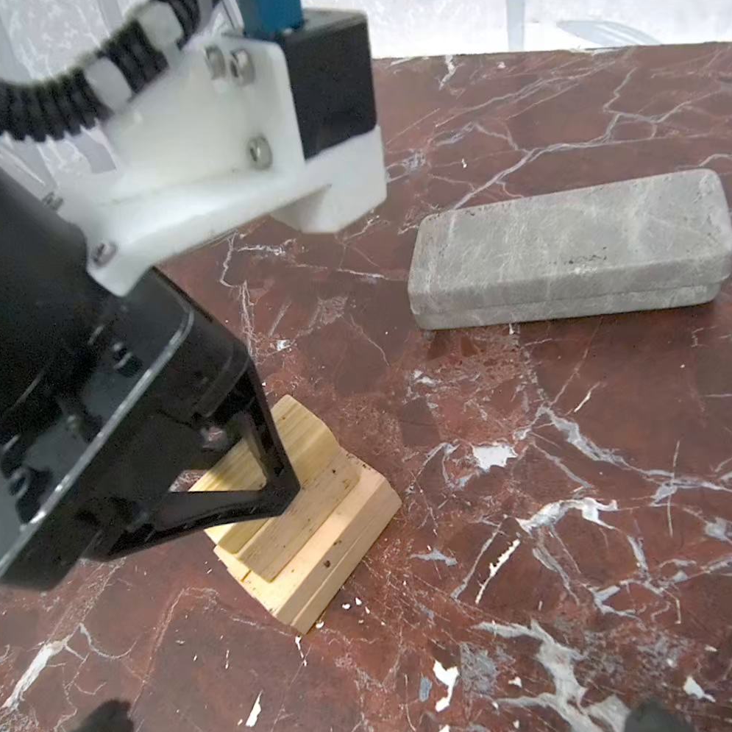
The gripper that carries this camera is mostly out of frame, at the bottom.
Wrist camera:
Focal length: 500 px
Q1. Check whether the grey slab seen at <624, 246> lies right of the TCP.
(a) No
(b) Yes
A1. b

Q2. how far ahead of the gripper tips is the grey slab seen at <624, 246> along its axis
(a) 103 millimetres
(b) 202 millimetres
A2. b

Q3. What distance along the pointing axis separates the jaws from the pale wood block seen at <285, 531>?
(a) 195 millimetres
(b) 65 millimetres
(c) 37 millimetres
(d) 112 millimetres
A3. d

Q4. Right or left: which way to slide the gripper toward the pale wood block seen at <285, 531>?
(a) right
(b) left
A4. b

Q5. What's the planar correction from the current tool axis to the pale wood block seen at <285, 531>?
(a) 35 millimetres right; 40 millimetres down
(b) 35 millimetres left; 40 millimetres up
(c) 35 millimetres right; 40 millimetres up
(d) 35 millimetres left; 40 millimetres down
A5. d

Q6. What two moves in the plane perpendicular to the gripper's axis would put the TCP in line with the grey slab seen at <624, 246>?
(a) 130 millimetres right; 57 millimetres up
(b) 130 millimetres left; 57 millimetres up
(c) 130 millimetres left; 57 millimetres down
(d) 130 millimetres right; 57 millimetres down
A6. a

